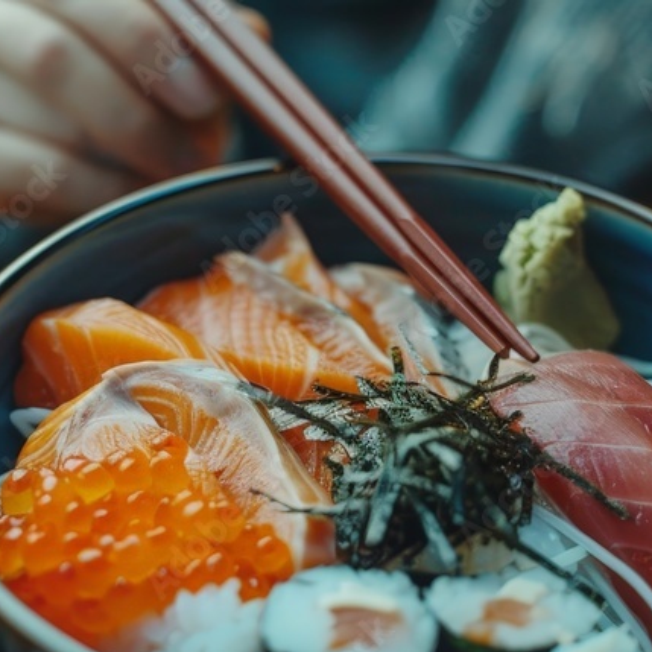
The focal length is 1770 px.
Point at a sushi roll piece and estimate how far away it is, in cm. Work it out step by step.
Location: (351, 620)
Opposite edges: (266, 610), (438, 633)
Apparent span = sqrt((438 - 266)^2 + (633 - 610)^2) = 174 px
Real span ≈ 3.0 cm
Depth = focal length * real span / apparent span = 1770 * 3.0 / 174 = 30.5 cm
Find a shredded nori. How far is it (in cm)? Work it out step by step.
Location: (424, 467)
Opposite edges: (248, 391), (625, 515)
Apparent span = sqrt((625 - 248)^2 + (515 - 391)^2) = 397 px
Real span ≈ 7.6 cm
Depth = focal length * real span / apparent span = 1770 * 7.6 / 397 = 33.9 cm
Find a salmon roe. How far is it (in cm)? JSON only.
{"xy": [123, 537], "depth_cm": 31.9}
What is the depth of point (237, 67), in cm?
42.6
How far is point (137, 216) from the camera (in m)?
0.39
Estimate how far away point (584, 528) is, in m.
0.34
